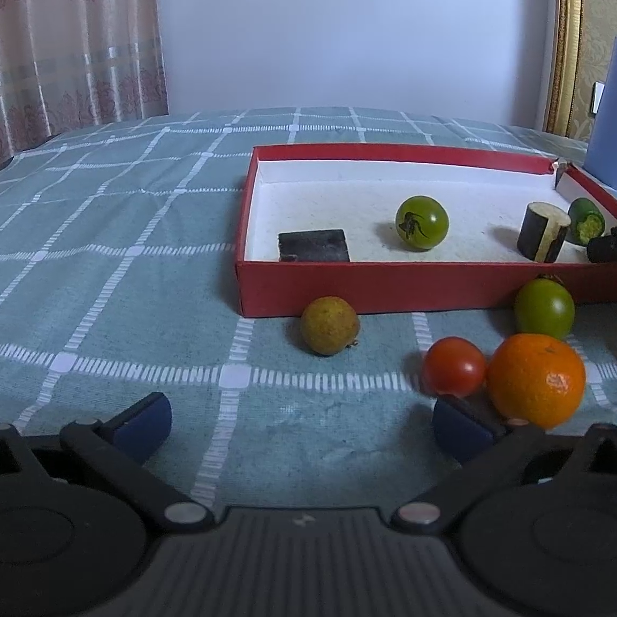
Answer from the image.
If the yellow-brown fruit at pixel (329, 325) were nudged slightly to the right in the image, would the gap between it and the green tomato at pixel (544, 309) in the photo shrink? Answer: yes
Shove the green tomato at pixel (544, 309) away from the yellow-brown fruit at pixel (329, 325): does it go right or left in this picture? Answer: right
